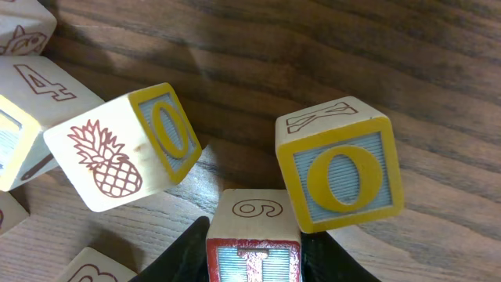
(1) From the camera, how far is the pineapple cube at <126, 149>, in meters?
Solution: 0.070 meters.
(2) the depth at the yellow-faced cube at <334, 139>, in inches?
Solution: 2.6 inches.
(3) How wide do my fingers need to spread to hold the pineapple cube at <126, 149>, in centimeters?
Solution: 2.8 centimeters.
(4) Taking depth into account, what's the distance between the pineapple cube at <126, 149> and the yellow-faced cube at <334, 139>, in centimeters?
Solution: 5.6 centimeters.
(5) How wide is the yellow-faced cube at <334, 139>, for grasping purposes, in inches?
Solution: 1.2 inches.
